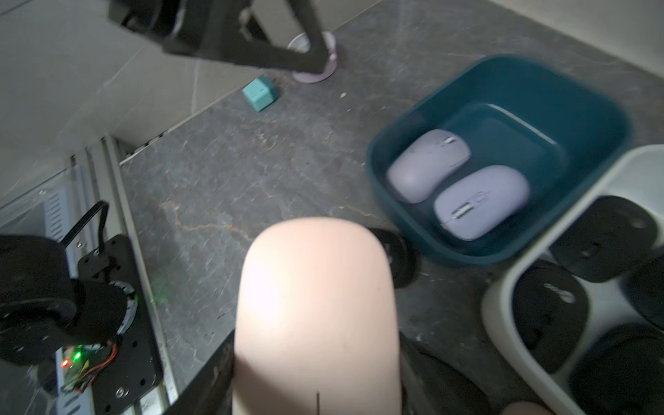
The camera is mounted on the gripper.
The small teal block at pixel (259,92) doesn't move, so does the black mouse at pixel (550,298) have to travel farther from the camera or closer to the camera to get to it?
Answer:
farther
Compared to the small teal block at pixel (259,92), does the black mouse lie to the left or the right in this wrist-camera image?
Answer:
right
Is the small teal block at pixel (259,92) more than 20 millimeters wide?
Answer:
yes
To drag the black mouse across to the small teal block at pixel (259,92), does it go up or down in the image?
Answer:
up
